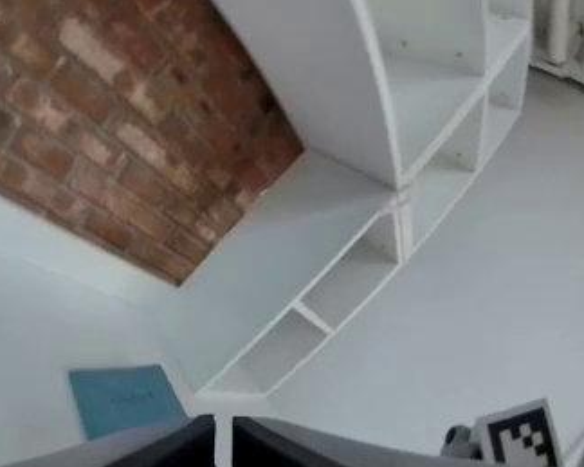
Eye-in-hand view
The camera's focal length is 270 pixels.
The brick wall at (82, 58) — depth, in millimeters? Number only.
=> 317
So how far away from us is pixel (155, 60) in this picture, in millimeters? Number only.
=> 397
Estimate depth: pixel (274, 311). Answer in millimeters. Number only.
=> 451
